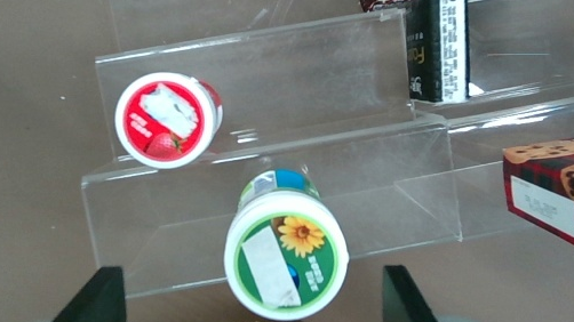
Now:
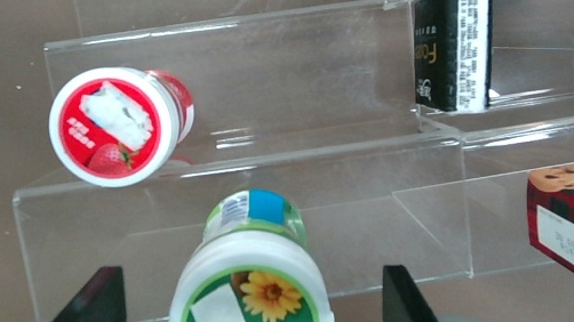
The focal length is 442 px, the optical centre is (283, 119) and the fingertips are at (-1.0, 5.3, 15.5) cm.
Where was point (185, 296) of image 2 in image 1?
[237, 236]
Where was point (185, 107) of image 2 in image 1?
[217, 107]
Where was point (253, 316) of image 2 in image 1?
[288, 251]
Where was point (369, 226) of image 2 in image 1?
[374, 198]
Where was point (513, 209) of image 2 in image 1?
[494, 184]
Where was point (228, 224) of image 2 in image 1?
[261, 191]
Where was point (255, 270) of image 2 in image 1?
[289, 216]
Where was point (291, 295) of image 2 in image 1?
[316, 234]
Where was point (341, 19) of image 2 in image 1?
[344, 30]
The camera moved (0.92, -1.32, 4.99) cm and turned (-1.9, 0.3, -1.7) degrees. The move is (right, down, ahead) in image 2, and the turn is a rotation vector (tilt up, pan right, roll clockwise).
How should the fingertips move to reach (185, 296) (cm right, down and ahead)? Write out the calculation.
Match in image 1: (237, 236)
Lens distortion: small
Corrected for the turn = (237, 236) rotated by (1.9, -0.3, 1.7) degrees = (232, 219)
Shift in y = 219 - 296 = -77 px
Pixels from centre = 219 - 119 = 100 px
Depth = (focal length * move down - pixels from centre * move ahead) / shift = (442 * (-1.32) - 100 * 4.99) / (-77) = (-583.44 - 499) / (-77) = -1082.44 / (-77) = 14.1 cm
Right of the camera = (x - centre x) * depth / focal length = (185 - 283) * 14.1 / 442 = -3.1 cm
Down from the camera = (y - centre y) * depth / focal length = (296 - 119) * 14.1 / 442 = 5.6 cm
Offset = (right, down, depth) - fingertips = (-3.1, 5.6, 14.1) - (-1.0, 5.3, 15.5) = (-2.1, 0.3, -1.4) cm
If I closed now, would that point be between the fingertips? maybe
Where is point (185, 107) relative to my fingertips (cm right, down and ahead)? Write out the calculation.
Match in image 1: (217, 107)
Lens distortion: small
Corrected for the turn = (217, 107) rotated by (1.9, -0.3, 1.7) degrees = (215, 90)
Shift in x = 215 - 185 = 30 px
Pixels from centre = 215 - 283 = -68 px
Depth = (focal length * move right - pixels from centre * move ahead) / shift = (442 * 0.92 - (-68) * 4.99) / 30 = (406.64 - (-339.32)) / 30 = 745.96 / 30 = 24.9 cm
Right of the camera = (x - centre x) * depth / focal length = (185 - 283) * 24.9 / 442 = -5.5 cm
Down from the camera = (y - centre y) * depth / focal length = (107 - 119) * 24.9 / 442 = -0.7 cm
Offset = (right, down, depth) - fingertips = (-5.5, -0.7, 24.9) - (-1.0, 5.3, 15.5) = (-4.5, -6.0, 9.4) cm
If I closed now, would that point be between the fingertips? no
